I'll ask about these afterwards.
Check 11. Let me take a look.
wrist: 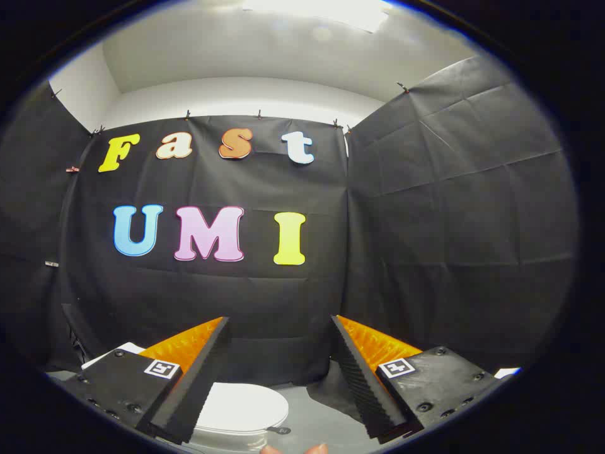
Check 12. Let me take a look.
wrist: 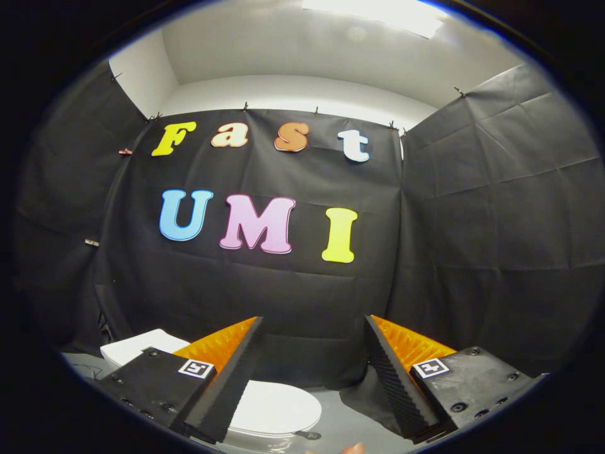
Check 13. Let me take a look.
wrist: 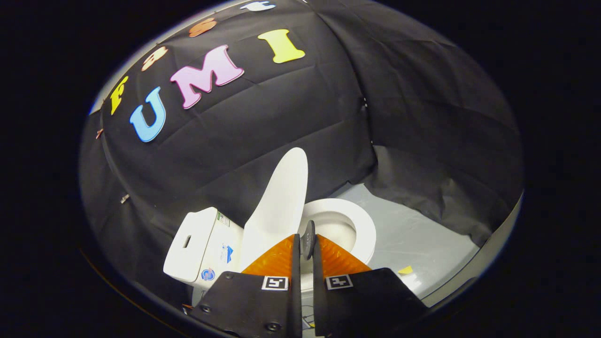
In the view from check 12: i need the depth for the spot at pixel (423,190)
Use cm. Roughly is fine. 99 centimetres
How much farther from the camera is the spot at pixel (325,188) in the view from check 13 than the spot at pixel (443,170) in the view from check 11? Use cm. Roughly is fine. 40 centimetres
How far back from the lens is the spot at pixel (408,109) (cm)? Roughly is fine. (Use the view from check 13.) 56 centimetres
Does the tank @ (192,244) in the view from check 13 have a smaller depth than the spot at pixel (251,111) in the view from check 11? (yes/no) Yes
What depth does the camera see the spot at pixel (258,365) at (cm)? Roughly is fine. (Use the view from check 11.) 90 centimetres
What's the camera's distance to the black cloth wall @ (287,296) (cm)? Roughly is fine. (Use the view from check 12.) 97 centimetres
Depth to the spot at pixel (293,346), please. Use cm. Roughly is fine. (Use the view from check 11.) 98 centimetres
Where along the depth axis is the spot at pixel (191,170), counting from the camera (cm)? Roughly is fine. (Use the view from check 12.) 106 centimetres
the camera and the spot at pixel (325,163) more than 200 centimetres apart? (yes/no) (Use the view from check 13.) No
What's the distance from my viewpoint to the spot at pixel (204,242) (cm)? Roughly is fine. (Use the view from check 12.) 99 centimetres
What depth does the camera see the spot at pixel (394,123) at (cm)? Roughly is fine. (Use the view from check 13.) 71 centimetres
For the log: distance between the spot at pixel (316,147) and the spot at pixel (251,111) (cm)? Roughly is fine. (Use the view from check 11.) 60 centimetres
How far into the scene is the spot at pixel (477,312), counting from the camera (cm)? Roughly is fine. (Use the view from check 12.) 49 centimetres
